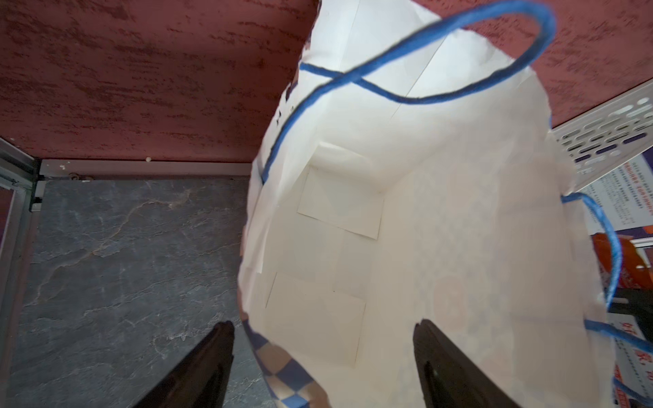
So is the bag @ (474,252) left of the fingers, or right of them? Right!
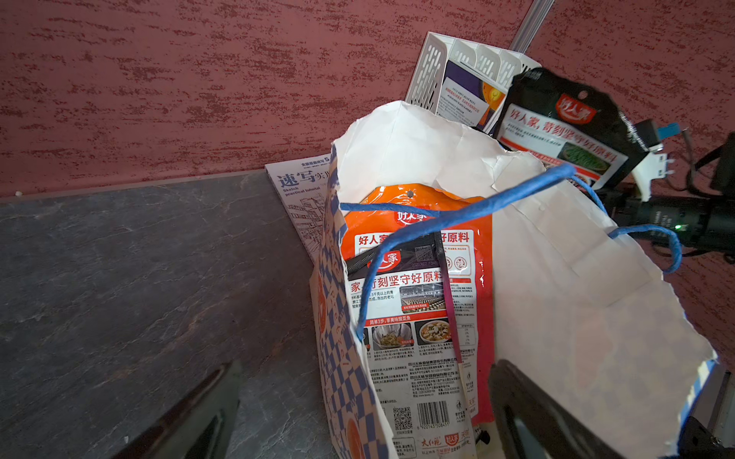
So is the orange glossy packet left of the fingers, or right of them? Right!
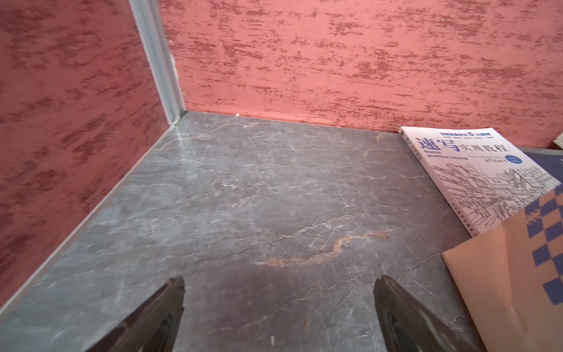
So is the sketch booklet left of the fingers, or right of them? Right!
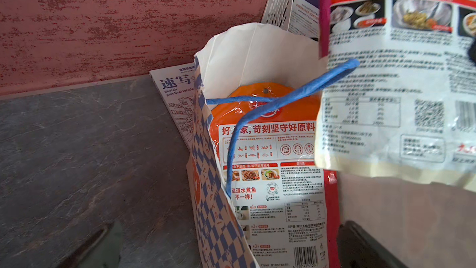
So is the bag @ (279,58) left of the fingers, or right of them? Right!
